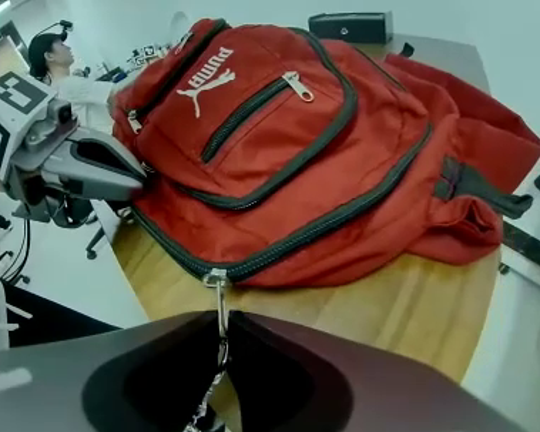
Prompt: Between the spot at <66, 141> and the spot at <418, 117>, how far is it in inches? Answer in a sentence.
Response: I get 14.3 inches.

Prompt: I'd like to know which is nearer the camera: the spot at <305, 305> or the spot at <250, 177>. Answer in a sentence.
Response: The closer one is the spot at <305, 305>.

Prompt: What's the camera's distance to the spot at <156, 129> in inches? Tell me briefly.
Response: About 8.1 inches from the camera.

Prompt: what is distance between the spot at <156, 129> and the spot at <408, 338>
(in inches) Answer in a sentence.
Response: The distance is about 11.3 inches.

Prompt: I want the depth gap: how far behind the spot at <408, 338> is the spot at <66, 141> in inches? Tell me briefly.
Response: About 1.5 inches.

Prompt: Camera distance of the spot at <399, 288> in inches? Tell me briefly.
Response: 5.3 inches or so.

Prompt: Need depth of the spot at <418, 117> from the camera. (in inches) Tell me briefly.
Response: About 7.6 inches.

